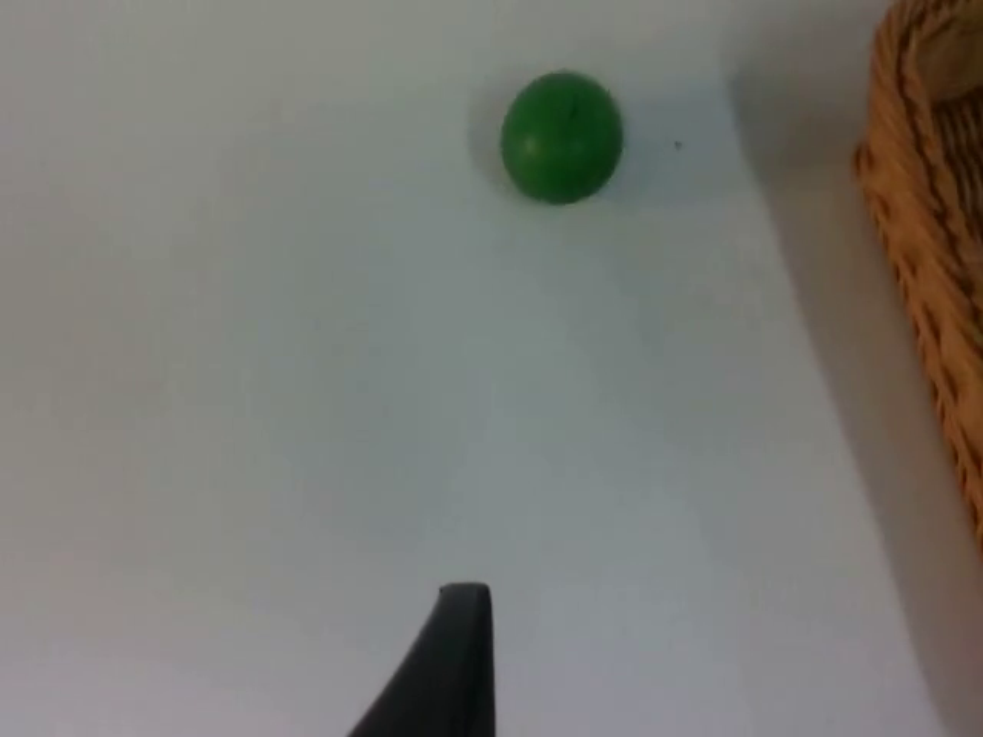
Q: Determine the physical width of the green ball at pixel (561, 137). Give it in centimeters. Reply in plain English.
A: Measured across, the green ball at pixel (561, 137) comes to 4.3 centimeters.
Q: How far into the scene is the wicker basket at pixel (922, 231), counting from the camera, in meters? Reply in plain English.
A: The range from the camera to the wicker basket at pixel (922, 231) is 0.316 meters.
